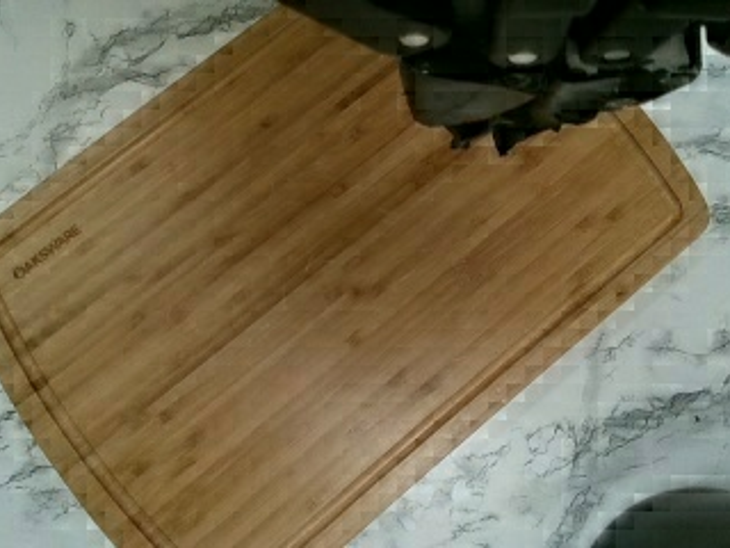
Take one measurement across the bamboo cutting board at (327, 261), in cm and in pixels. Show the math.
True size ≈ 29.7 cm
Endpoints: (185, 75), (463, 440)
Size in pixels = sqrt((463 - 185)^2 + (440 - 75)^2) = 459 px
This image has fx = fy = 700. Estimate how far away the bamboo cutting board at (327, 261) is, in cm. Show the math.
Distance = focal length * true size / size in pixels = 700 * 29.7 / 459 = 45.3 cm
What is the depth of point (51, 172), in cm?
47.3
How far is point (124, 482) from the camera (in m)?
0.42
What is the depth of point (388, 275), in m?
0.44
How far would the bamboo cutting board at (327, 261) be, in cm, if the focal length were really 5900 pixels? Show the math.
Distance = focal length * true size / size in pixels = 5900 * 29.7 / 459 = 381.8 cm
